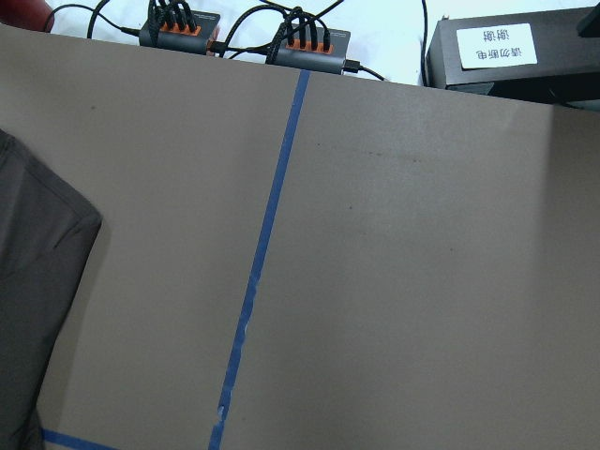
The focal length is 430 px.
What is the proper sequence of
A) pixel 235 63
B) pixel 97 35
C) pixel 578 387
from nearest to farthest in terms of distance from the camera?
pixel 578 387 → pixel 235 63 → pixel 97 35

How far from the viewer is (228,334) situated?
403 mm

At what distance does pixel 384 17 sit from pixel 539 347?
1.404 ft

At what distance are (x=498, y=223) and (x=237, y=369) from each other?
0.903 feet

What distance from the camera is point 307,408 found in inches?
15.09

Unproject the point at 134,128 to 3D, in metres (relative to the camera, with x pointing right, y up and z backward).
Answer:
(-0.175, 0.099, -0.455)

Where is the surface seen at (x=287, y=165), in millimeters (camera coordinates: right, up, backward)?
(-14, 58, -432)

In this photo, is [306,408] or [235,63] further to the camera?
[235,63]

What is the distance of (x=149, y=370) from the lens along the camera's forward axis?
40.3 cm

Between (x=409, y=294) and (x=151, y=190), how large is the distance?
0.894ft

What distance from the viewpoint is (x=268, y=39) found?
55.6 cm

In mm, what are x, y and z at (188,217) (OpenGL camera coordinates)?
(-111, 7, -430)

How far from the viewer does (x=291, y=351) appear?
0.394 m

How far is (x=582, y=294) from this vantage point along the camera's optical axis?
0.383 metres

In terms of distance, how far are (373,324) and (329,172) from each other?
15.1 centimetres

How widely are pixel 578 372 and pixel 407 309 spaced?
15.2cm

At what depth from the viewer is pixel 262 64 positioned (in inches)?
17.98

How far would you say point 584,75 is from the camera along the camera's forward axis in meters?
0.458

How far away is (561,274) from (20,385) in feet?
1.670

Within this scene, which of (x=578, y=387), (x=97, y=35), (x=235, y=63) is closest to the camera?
(x=578, y=387)

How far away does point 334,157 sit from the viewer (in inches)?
16.89

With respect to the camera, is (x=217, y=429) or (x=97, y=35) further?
(x=97, y=35)

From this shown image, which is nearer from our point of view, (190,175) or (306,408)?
(306,408)
